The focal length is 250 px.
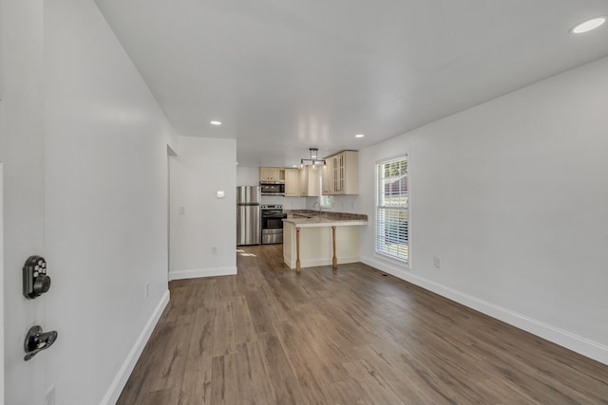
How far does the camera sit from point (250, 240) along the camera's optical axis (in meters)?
7.16

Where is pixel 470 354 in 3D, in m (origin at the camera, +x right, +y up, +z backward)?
(1.39, -1.26, -2.05)

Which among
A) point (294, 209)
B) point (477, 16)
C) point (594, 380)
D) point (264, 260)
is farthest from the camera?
point (294, 209)

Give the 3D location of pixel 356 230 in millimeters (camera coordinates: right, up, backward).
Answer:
(1117, -604, -5215)

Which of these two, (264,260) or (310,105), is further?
(264,260)

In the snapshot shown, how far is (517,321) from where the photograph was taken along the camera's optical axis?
8.16 feet

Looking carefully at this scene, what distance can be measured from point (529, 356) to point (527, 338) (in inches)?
14.0

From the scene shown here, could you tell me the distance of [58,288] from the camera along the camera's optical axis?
1057mm

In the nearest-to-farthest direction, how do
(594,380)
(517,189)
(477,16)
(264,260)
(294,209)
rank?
(477,16), (594,380), (517,189), (264,260), (294,209)

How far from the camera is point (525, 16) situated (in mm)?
1479

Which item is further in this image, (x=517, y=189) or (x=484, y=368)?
(x=517, y=189)

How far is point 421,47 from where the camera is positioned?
1.76 m

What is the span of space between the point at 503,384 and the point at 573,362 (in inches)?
30.4

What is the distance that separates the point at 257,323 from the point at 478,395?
1.89 m

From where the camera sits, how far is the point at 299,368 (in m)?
1.89

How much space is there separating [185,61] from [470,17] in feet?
6.45

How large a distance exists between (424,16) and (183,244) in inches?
163

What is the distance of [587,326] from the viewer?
6.67ft

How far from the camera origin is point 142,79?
214 cm

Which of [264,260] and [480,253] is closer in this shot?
[480,253]

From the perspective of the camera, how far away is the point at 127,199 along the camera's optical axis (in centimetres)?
182

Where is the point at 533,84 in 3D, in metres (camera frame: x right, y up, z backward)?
(2.20, 1.13, -2.36)

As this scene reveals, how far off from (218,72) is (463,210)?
311 cm
